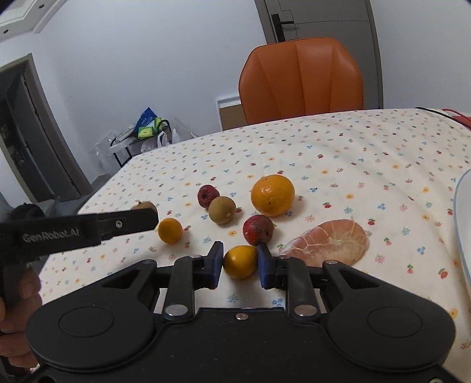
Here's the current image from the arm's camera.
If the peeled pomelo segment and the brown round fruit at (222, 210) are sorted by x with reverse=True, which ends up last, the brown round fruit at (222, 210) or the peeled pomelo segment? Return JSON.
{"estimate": "the brown round fruit"}

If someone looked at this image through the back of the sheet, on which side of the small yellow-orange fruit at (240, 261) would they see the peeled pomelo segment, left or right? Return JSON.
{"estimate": "left"}

